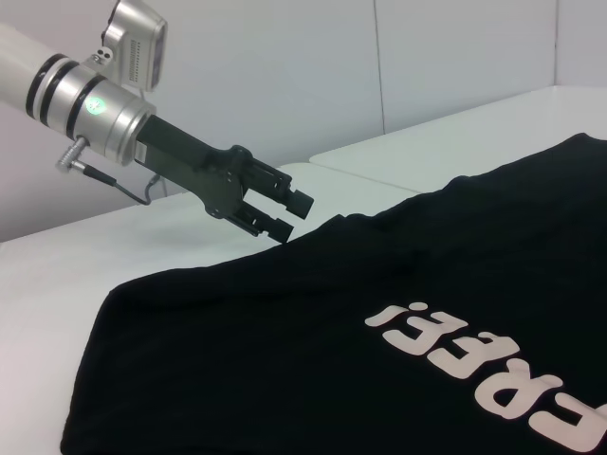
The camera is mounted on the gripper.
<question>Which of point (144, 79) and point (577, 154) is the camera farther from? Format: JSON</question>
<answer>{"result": "point (577, 154)"}</answer>
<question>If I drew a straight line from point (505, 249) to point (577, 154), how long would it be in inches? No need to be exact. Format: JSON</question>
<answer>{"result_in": 12}</answer>
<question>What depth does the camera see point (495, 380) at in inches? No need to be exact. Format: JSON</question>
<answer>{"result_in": 13}</answer>
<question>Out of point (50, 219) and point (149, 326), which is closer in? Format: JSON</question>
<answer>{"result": "point (149, 326)"}</answer>
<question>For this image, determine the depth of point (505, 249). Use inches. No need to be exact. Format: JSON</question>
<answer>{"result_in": 19}</answer>
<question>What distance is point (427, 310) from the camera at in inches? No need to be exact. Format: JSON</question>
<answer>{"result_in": 16}</answer>
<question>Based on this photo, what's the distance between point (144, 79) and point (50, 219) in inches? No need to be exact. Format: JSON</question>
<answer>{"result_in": 14}</answer>
